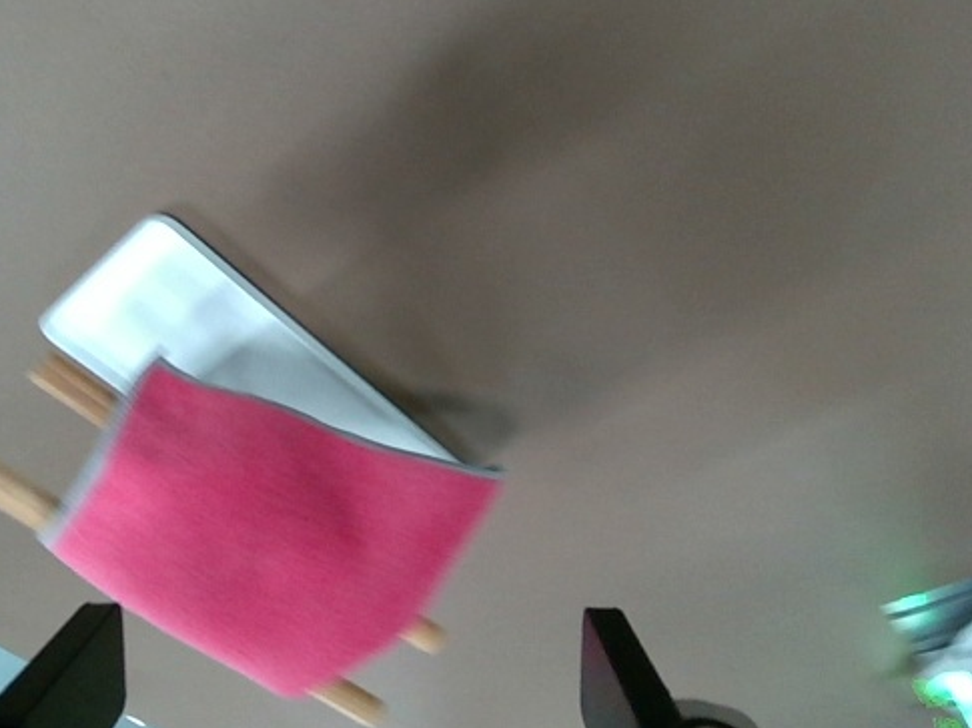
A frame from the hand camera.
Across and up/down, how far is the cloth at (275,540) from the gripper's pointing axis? 48 mm left; 49 mm down
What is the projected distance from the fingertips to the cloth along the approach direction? 179 mm
